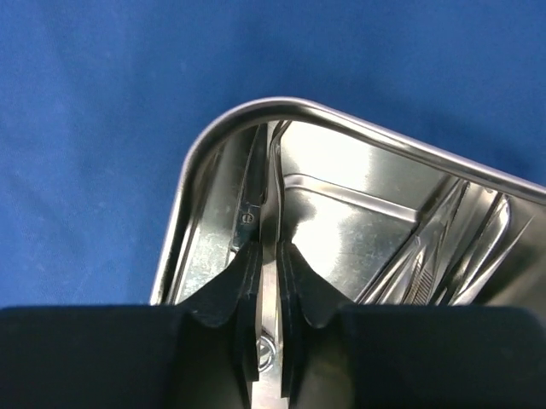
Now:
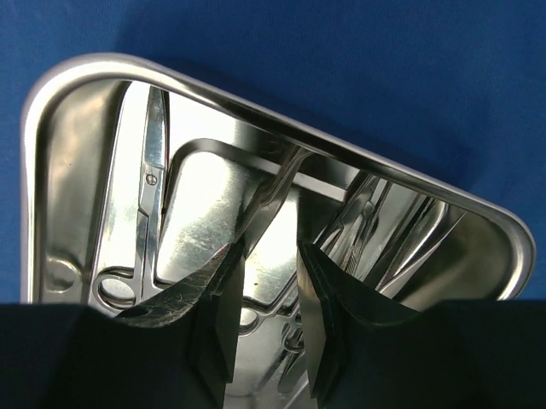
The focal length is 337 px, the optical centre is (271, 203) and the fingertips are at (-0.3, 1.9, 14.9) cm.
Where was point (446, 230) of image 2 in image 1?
[516, 238]
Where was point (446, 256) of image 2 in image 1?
[515, 262]
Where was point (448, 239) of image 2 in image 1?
[519, 245]
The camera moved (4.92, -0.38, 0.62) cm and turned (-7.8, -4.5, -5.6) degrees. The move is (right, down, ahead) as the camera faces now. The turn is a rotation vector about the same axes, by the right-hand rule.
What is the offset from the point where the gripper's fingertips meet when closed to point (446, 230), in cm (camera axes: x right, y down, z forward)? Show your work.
In image 1: (516, 238)
Lens distortion: small
Corrected for the turn = (516, 238) rotated by (7.8, 4.5, 5.6) degrees = (553, 219)
Parallax in x = 553 - 446 = 107 px
Pixels from centre = 553 - 271 = 282 px
Depth = (focal length × move right - pixels from centre × move ahead) / parallax = (337 × 4.92 - 282 × 0.62) / 107 = (1658.04 - 174.84) / 107 = 1483.2 / 107 = 13.9 cm
Right of the camera = (x - centre x) × depth / focal length = (446 - 271) × 13.9 / 337 = 7.2 cm
Down from the camera = (y - centre y) × depth / focal length = (230 - 203) × 13.9 / 337 = 1.1 cm
From the fingertips = (right, down, depth) - fingertips = (7.2, 1.1, 13.9) - (-0.3, 1.9, 14.9) = (7.5, -0.8, -1.0) cm
Between the fingers? no
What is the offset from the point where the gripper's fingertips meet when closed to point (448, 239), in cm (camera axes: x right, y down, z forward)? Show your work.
In image 1: (519, 245)
Lens distortion: small
Corrected for the turn = (519, 245) rotated by (7.8, 4.5, 5.6) degrees = (555, 227)
Parallax in x = 555 - 448 = 107 px
Pixels from centre = 555 - 271 = 284 px
Depth = (focal length × move right - pixels from centre × move ahead) / parallax = (337 × 4.92 - 284 × 0.62) / 107 = (1658.04 - 176.08) / 107 = 1481.96 / 107 = 13.9 cm
Right of the camera = (x - centre x) × depth / focal length = (448 - 271) × 13.9 / 337 = 7.3 cm
Down from the camera = (y - centre y) × depth / focal length = (239 - 203) × 13.9 / 337 = 1.5 cm
From the fingertips = (right, down, depth) - fingertips = (7.3, 1.5, 13.9) - (-0.3, 1.9, 14.9) = (7.6, -0.4, -1.0) cm
Between the fingers? no
